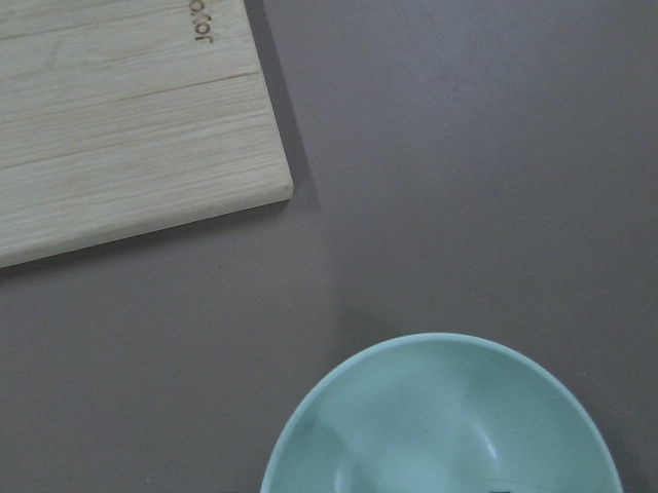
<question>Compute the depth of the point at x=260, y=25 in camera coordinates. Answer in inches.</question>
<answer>10.4 inches</answer>
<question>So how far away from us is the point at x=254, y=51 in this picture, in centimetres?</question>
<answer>24.3 centimetres</answer>
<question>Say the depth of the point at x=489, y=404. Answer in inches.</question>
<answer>8.4 inches</answer>
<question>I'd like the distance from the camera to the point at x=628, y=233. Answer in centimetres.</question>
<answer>25.7 centimetres</answer>
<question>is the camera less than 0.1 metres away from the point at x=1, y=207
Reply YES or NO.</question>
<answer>NO</answer>
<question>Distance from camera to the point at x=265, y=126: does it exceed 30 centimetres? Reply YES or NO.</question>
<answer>NO</answer>
